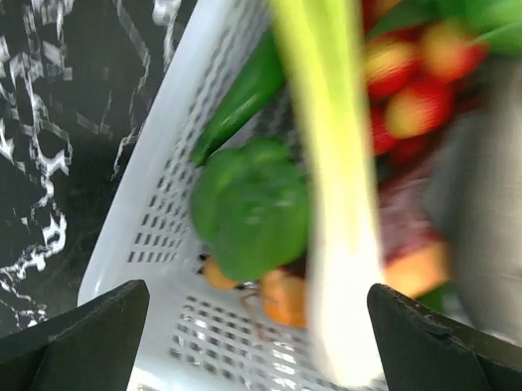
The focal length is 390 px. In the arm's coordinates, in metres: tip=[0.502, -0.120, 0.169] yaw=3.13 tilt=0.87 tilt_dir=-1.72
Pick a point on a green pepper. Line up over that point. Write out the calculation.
Green pepper: pixel (249, 196)
Spot straight below the gripper: (236, 272)
Gap right in the picture ≈ 0.004 m
Gap up in the picture ≈ 0.044 m
Picture right, in the arm's axes = (cos(yaw), sin(yaw)) = (cos(3.13), sin(3.13)) = (-1.000, 0.012)
Picture up, in the arm's axes = (-sin(yaw), cos(yaw)) = (-0.012, -1.000)
Move = gap right * picture right + gap up * picture up = 0.004 * (-1.000, 0.012) + 0.044 * (-0.012, -1.000) = (-0.005, -0.044) m
Target = tip + move = (0.502, -0.120) + (-0.005, -0.044) = (0.497, -0.164) m
Length of the move = sqrt((-0.005)^2 + (-0.044)^2) = 0.044 m
Lined up before the move (within 0.02 m)? 0.044 >= 0.02, so no
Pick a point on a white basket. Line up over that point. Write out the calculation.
White basket: pixel (203, 357)
Spot straight below the gripper: (236, 272)
Gap right in the picture ≈ -0.020 m
Gap up in the picture ≈ -0.042 m
Picture right, in the arm's axes = (cos(yaw), sin(yaw)) = (cos(3.13), sin(3.13)) = (-1.000, 0.012)
Picture up, in the arm's axes = (-sin(yaw), cos(yaw)) = (-0.012, -1.000)
Move = gap right * picture right + gap up * picture up = -0.020 * (-1.000, 0.012) + (-0.042) * (-0.012, -1.000) = (0.021, 0.042) m
Target = tip + move = (0.502, -0.120) + (0.021, 0.042) = (0.523, -0.078) m
Length of the move = sqrt(0.021^2 + 0.042^2) = 0.047 m
Lined up before the move (within 0.02 m)? 0.047 >= 0.02, so no
